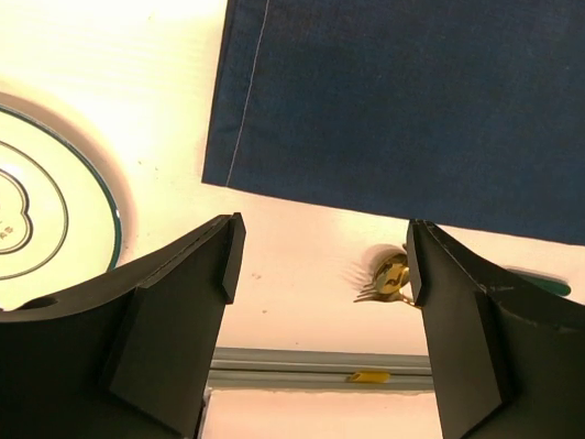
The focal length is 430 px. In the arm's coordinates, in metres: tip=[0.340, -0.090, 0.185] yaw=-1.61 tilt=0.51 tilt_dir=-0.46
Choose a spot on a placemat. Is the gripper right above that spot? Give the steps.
Placemat: at (450, 65)
Where the gripper would land: (278, 105)
Offset right in the picture ≈ 0.126 m
Offset up in the picture ≈ 0.024 m
Picture right, in the arm's axes = (cos(yaw), sin(yaw)) = (cos(-1.61), sin(-1.61)) = (-0.039, -0.999)
Picture up, in the arm's axes = (-sin(yaw), cos(yaw)) = (0.999, -0.039)
Move = offset right × picture right + offset up × picture up = 0.126 × (-0.039, -0.999) + 0.024 × (0.999, -0.039) = (0.019, -0.127) m
Target = tip + move = (0.340, -0.090) + (0.019, -0.127) = (0.359, -0.217) m
Length of the move = √(0.019² + (-0.127)²) = 0.128 m
Lined up (within 0.02 m)? 0.128 ≥ 0.02, so no
